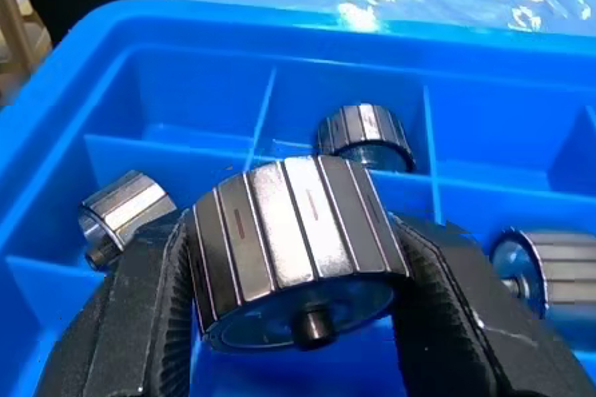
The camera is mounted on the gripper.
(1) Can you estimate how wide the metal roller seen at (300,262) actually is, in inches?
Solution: 1.3 inches
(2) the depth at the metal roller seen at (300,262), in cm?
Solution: 7.7 centimeters
